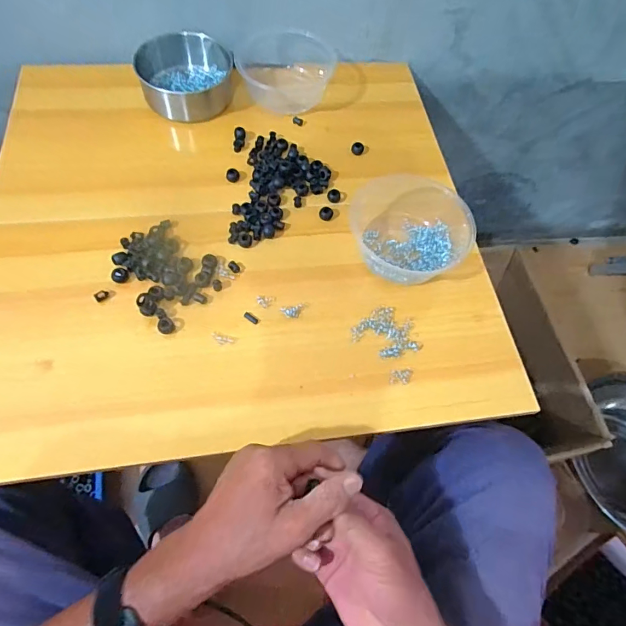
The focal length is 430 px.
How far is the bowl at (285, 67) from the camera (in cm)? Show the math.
Edge pixels: (234, 61), (337, 61)
Physical size: about 14.9 cm
Apparent size = 337 - 234 = 103 px
Depth = focal length * physical size / apparent size = 430 * 14.9 / 103 = 62.2 cm
